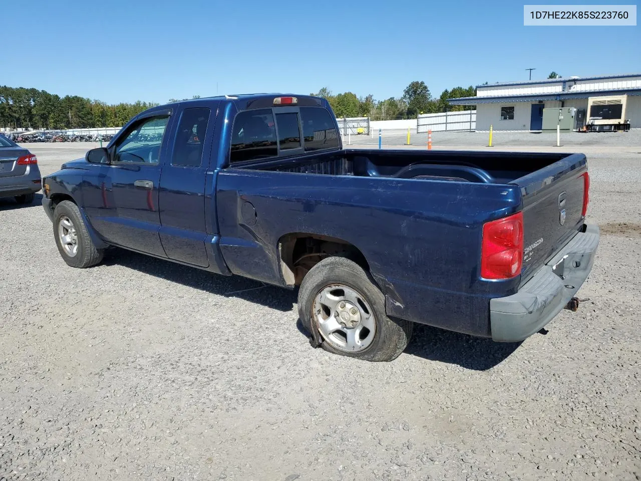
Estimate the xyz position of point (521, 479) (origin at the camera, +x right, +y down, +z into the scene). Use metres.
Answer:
(1.02, 1.22, 2.71)

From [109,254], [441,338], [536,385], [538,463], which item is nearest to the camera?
[538,463]

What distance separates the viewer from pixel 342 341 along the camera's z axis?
4.04 metres

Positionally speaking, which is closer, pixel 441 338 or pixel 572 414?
pixel 572 414

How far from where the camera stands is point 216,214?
14.8 ft

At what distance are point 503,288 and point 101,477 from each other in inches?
96.9

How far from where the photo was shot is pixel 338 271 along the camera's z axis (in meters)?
3.83

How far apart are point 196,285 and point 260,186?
6.90 feet

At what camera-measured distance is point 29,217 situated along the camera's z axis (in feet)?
33.8

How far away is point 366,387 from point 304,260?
4.10 feet

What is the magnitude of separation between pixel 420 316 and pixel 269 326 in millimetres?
1681

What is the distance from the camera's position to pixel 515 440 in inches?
119

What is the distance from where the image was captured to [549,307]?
3363mm

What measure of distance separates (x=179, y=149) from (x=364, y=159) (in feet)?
6.84

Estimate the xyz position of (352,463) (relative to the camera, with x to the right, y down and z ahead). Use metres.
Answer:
(0.18, 1.21, 2.89)

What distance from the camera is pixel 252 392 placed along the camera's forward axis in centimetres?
363

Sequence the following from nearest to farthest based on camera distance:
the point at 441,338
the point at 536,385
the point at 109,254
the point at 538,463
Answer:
1. the point at 538,463
2. the point at 536,385
3. the point at 441,338
4. the point at 109,254

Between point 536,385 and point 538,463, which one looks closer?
point 538,463

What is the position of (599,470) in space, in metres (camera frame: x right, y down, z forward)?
(1.44, 1.19, 2.75)

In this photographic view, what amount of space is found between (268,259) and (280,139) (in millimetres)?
1444

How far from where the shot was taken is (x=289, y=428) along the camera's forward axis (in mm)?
3219

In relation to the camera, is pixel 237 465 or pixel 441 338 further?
pixel 441 338

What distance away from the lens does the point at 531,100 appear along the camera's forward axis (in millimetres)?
42562
